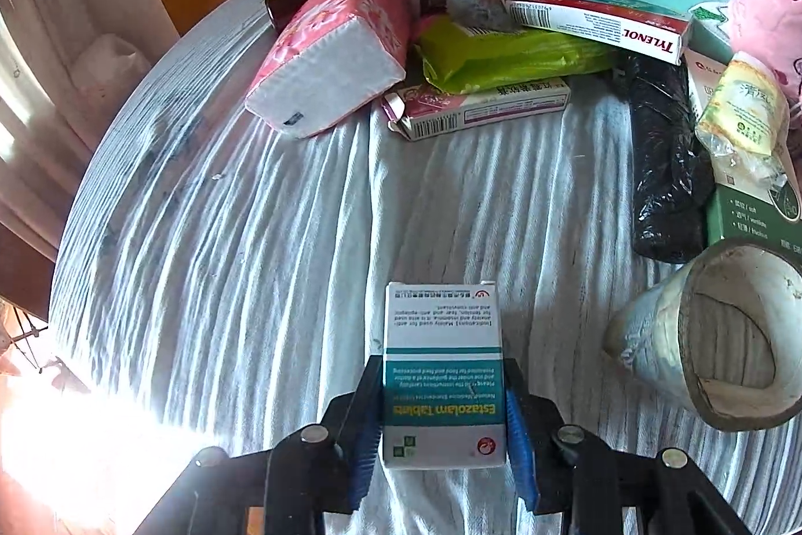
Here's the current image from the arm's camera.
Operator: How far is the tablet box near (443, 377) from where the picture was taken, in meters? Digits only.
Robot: 0.098
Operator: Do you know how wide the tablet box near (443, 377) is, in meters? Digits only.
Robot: 0.035
